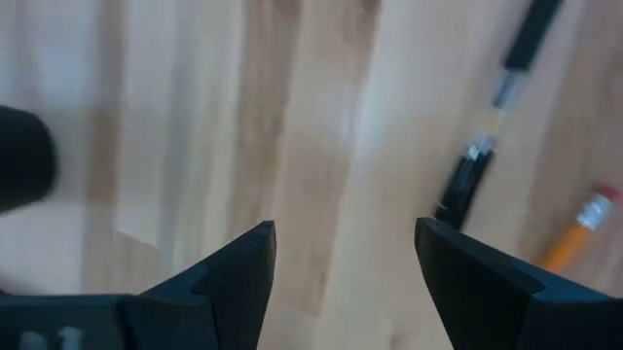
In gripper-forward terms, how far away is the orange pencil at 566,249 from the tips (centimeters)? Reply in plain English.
Approx. 3.2cm.
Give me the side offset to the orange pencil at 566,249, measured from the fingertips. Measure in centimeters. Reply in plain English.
Best guess: 11.0cm to the right.
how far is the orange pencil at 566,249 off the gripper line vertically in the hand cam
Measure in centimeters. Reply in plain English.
Around 2.7cm down, I think.
